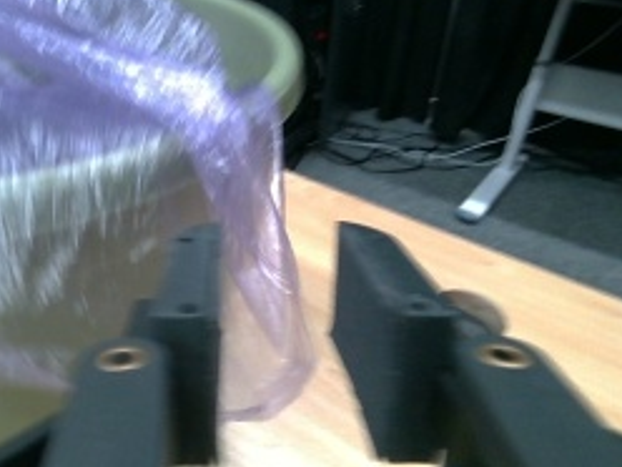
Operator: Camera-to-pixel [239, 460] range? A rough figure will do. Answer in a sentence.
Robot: The camera is 0.3 m from pixel [239, 460].
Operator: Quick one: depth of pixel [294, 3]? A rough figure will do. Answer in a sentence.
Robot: Its depth is about 1.5 m.
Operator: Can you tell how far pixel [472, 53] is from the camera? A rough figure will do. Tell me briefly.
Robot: Maybe 1.9 m.
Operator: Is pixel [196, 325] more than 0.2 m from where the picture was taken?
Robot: No
